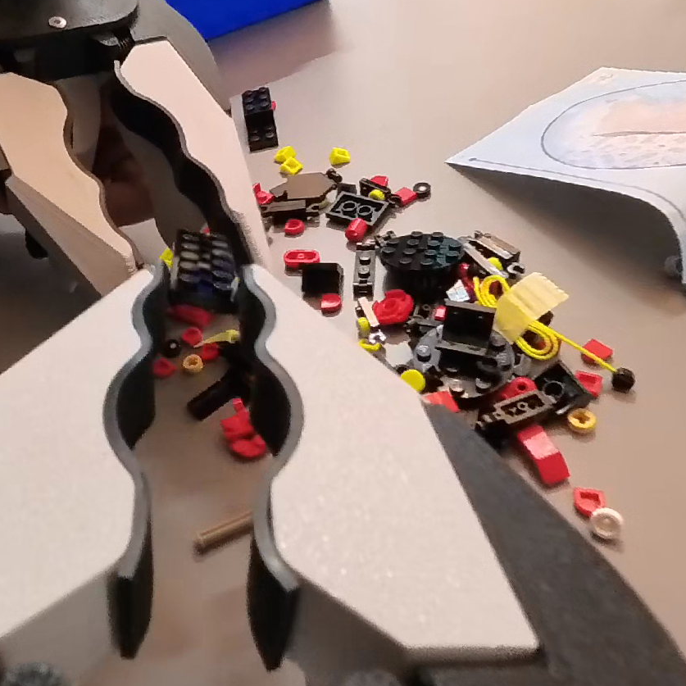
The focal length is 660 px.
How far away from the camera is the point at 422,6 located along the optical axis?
1.417ft

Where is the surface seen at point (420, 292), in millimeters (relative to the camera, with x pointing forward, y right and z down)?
(267, 27, -20)

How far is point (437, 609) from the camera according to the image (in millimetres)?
71

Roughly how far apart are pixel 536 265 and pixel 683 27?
18.9cm

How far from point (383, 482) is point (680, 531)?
0.507 feet

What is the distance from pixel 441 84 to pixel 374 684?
1.172ft

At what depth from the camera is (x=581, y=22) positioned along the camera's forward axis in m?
0.39

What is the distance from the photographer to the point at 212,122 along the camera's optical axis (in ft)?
0.69

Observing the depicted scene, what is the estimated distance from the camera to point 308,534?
0.248ft

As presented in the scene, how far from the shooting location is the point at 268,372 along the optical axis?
101mm

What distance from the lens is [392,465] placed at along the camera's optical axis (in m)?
0.09

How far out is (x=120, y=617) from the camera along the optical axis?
69 millimetres

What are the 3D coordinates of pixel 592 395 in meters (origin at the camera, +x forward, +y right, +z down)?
(0.230, 0.075, 0.016)

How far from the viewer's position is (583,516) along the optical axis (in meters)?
0.21

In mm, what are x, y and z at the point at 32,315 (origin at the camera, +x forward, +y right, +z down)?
(288, -146, -13)
